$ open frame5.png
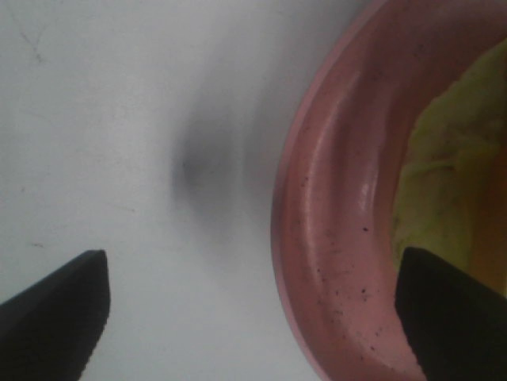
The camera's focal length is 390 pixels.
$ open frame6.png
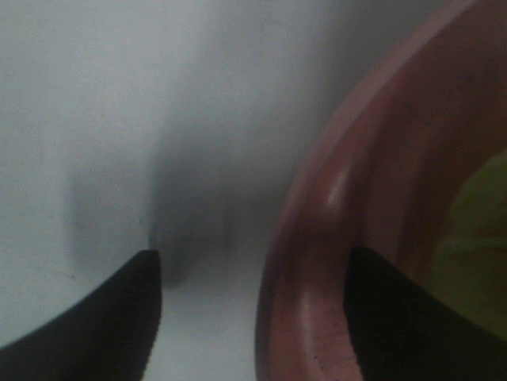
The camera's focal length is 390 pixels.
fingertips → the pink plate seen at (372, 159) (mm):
50
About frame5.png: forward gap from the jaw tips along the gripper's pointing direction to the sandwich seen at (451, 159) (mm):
35
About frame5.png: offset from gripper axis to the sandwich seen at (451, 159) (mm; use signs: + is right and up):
(73, 26)
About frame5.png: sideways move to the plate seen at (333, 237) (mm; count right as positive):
33
